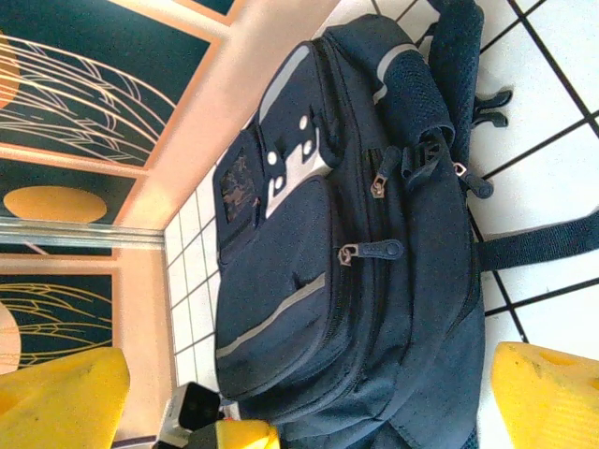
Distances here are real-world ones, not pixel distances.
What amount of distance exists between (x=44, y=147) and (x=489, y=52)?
64.4 centimetres

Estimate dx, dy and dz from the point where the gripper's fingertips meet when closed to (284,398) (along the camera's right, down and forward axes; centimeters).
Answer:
(-1.3, 9.5, 18.9)

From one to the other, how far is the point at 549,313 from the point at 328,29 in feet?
1.088

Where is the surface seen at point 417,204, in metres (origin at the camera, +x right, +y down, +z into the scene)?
(0.087, -0.018, 0.272)

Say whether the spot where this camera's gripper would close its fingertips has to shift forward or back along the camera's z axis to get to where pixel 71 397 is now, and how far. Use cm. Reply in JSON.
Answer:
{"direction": "back", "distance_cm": 2.0}

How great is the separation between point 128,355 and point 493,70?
849 millimetres

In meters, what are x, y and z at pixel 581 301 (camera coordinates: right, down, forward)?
(0.187, 0.049, 0.242)

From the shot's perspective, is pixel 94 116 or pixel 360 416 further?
pixel 94 116

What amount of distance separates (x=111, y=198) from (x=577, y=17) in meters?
0.785

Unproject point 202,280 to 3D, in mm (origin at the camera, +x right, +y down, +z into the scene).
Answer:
(-187, 100, 716)

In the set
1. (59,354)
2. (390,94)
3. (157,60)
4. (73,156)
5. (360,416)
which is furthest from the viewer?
(59,354)

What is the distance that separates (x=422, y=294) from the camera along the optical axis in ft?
0.805

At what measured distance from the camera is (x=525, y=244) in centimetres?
27.0

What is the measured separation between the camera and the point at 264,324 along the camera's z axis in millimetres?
322

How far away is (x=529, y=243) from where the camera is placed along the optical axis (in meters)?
0.268

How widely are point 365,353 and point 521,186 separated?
172 mm

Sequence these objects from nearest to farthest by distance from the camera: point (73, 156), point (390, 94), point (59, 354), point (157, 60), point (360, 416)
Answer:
point (360, 416), point (390, 94), point (157, 60), point (73, 156), point (59, 354)

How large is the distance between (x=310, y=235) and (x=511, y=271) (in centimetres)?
15.5

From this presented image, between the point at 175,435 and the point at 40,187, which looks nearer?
the point at 175,435

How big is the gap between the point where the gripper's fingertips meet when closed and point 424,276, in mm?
176

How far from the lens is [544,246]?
0.855 ft

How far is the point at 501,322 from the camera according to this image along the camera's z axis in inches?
11.07

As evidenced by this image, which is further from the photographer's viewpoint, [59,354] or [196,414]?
[59,354]

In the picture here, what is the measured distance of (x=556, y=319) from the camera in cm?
25.3

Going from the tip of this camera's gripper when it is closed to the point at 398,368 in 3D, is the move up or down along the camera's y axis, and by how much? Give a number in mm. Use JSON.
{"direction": "down", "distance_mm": 56}

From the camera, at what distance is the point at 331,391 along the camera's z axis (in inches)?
9.68

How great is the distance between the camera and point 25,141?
57.6cm
